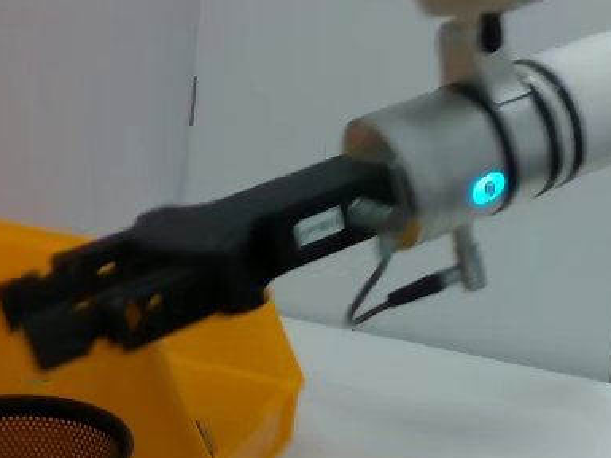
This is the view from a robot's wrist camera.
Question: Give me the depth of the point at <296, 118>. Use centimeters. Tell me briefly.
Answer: I'd say 85.2 centimeters.

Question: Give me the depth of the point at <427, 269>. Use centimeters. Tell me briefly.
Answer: I'd say 84.2 centimeters.

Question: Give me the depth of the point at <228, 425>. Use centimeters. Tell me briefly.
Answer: I'd say 55.4 centimeters.

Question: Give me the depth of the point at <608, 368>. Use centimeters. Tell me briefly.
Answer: I'd say 81.4 centimeters.

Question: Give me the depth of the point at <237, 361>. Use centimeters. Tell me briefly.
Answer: I'd say 55.7 centimeters.

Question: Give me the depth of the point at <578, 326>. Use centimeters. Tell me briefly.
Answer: I'd say 81.4 centimeters.

